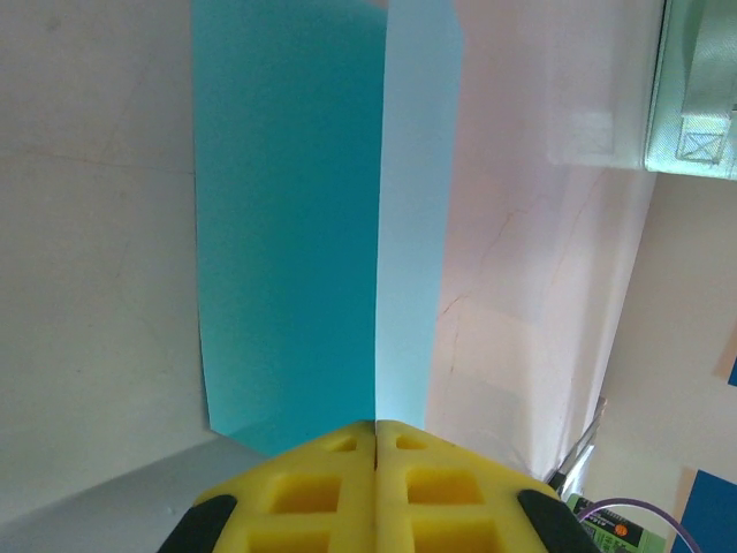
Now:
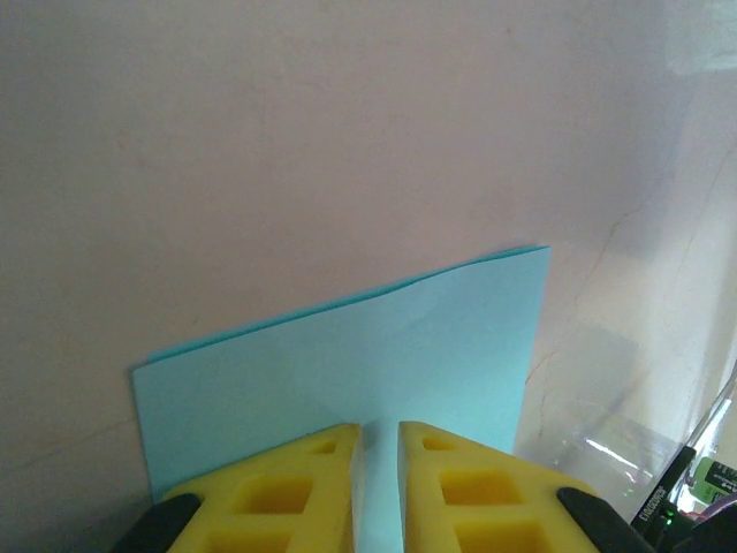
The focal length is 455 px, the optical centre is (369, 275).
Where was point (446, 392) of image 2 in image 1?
[400, 277]
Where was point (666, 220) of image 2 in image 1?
[543, 231]
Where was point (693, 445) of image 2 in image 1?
[564, 474]
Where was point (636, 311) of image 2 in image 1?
[522, 299]
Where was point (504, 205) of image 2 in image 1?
[447, 154]
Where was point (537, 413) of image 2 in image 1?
[453, 343]
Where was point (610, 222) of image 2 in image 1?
[508, 209]
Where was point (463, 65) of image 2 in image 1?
[434, 50]
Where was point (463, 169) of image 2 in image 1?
[427, 115]
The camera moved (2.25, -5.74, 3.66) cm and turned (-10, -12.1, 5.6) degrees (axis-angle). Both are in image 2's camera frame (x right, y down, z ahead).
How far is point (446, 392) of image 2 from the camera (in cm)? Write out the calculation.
Same point in image 1: (400, 277)
Lens distortion: small
With the camera's turn undone = (400, 277) rotated by (10, 12.1, -5.6) degrees = (497, 187)
Disparity in y = 187 - 392 = -205 px
Pixels from centre = 187 - 275 = -88 px
Depth = (focal length * move down - pixels from centre * move ahead) / disparity = (455 * (-5.74) - (-88) * 3.66) / (-205) = (-2611.7 - (-322.08)) / (-205) = -2289.62 / (-205) = 11.2 cm
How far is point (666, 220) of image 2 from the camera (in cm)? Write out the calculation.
Same point in image 1: (543, 231)
Lens distortion: small
With the camera's turn undone = (543, 231) rotated by (10, 12.1, -5.6) degrees = (664, 113)
Disparity in y = 113 - 220 = -107 px
Pixels from centre = 113 - 275 = -162 px
Depth = (focal length * move down - pixels from centre * move ahead) / disparity = (455 * (-5.74) - (-162) * 3.66) / (-107) = (-2611.7 - (-592.92)) / (-107) = -2018.78 / (-107) = 18.9 cm
